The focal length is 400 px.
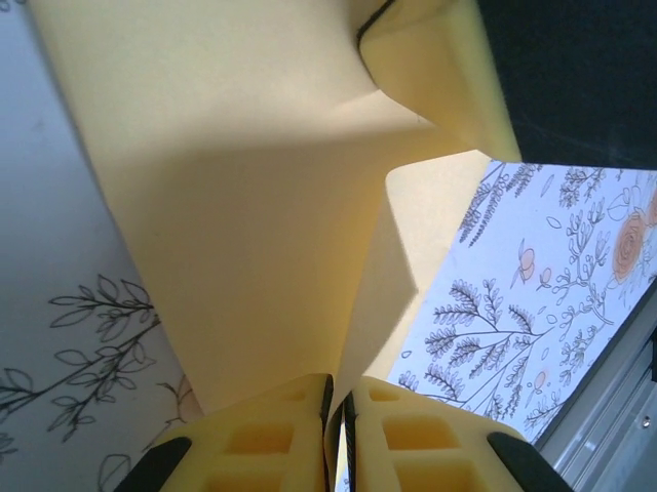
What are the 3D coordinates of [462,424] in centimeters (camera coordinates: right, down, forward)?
(2.1, 2.9, 6.5)

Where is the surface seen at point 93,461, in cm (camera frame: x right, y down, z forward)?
(-4.6, 4.2, 7.7)

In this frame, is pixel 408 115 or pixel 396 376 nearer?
pixel 408 115

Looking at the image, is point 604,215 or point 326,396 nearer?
point 326,396

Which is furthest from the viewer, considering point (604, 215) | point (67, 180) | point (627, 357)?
point (627, 357)

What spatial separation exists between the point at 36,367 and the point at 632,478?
0.425 metres

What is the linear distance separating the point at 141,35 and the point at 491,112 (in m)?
0.061

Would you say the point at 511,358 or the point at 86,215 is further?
the point at 511,358

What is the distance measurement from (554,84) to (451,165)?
0.187 ft

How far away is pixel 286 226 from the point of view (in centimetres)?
9.1

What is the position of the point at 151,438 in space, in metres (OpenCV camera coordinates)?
(-0.038, 0.040, 0.083)

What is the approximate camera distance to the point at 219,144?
7.8cm

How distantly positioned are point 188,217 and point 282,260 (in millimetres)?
24

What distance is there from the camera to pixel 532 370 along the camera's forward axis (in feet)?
0.596

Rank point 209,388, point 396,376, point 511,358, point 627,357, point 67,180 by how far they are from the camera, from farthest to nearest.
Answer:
1. point 627,357
2. point 511,358
3. point 396,376
4. point 209,388
5. point 67,180

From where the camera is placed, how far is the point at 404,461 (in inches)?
2.25

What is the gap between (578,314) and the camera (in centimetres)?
19.9

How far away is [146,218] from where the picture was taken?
7.4cm

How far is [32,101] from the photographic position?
6.1cm

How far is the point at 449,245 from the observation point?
0.126 m

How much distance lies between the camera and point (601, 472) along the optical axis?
275 millimetres

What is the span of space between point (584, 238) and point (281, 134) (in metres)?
0.163
